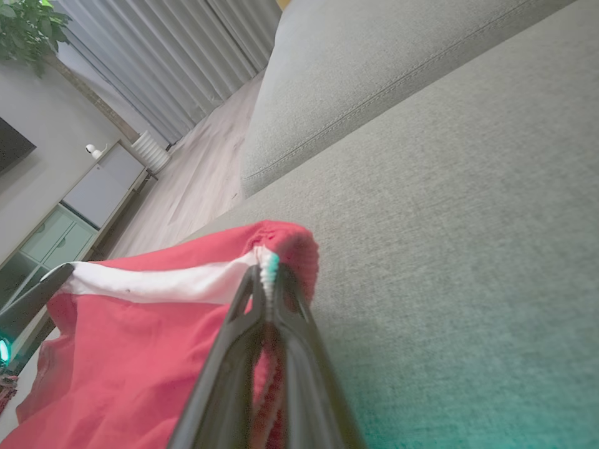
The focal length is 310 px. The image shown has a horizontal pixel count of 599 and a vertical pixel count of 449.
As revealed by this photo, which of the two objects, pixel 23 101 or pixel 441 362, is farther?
pixel 23 101

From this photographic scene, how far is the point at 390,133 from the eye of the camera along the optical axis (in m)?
0.224

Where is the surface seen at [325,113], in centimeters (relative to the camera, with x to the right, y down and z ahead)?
(3.3, -14.7, 43.0)

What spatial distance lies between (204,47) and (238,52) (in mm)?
362

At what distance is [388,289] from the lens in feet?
0.421

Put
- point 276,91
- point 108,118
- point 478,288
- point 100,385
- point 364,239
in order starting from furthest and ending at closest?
point 108,118
point 276,91
point 100,385
point 364,239
point 478,288

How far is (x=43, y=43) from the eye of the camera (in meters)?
2.478

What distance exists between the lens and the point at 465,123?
0.180 m

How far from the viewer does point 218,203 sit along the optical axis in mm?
1473

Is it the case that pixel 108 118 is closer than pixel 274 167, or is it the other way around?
pixel 274 167

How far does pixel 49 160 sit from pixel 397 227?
3090 mm

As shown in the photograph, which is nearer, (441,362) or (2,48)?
(441,362)

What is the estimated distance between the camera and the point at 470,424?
0.084 m

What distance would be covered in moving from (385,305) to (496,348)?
0.128ft

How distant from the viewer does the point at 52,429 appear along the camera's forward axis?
171 mm

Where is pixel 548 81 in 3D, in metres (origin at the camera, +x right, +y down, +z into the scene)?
(0.123, -0.071, 0.167)

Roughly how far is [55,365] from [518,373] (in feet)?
1.029

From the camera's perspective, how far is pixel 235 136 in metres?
2.139

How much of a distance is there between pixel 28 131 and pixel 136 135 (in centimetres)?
96.5

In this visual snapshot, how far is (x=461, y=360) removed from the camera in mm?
96

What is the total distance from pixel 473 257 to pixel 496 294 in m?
0.017

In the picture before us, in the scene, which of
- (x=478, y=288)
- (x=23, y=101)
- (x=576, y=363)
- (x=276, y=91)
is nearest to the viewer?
(x=576, y=363)

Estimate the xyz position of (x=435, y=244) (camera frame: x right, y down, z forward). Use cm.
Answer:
(5.5, 0.8, 13.2)
